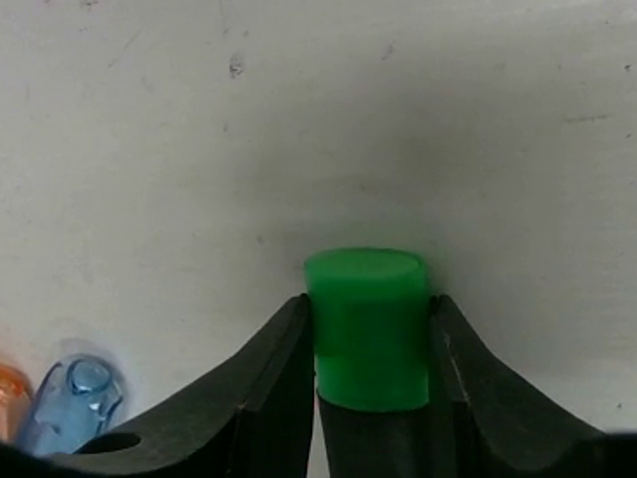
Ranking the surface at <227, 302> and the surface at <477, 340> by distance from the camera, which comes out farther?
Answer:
surface at <227, 302>
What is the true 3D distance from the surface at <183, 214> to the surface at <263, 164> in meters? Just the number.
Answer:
0.025
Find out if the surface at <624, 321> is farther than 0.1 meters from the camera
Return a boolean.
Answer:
True
